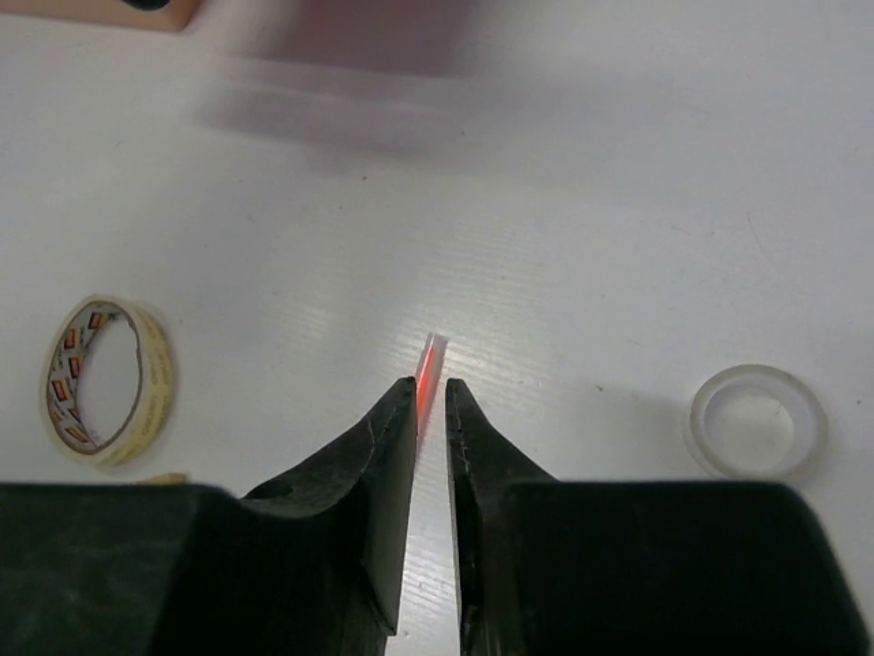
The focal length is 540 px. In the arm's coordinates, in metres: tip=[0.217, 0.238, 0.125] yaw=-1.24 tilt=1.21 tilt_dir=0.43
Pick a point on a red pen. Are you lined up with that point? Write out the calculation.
Red pen: at (429, 358)
Where the gripper would land if lowered vertically: (504, 440)
Gap right in the picture ≈ -0.037 m
Gap up in the picture ≈ 0.042 m
Picture right, in the arm's axes = (cos(yaw), sin(yaw)) = (cos(-1.24), sin(-1.24)) = (0.325, -0.946)
Picture up, in the arm's axes = (-sin(yaw), cos(yaw)) = (0.946, 0.325)
Move = gap right × picture right + gap up × picture up = -0.037 × (0.325, -0.946) + 0.042 × (0.946, 0.325) = (0.028, 0.049) m
Target = tip + move = (0.217, 0.238) + (0.028, 0.049) = (0.245, 0.287) m
Distance to move = √(0.028² + 0.049²) = 0.056 m
Lined up (within 0.02 m)? 0.056 ≥ 0.02, so no
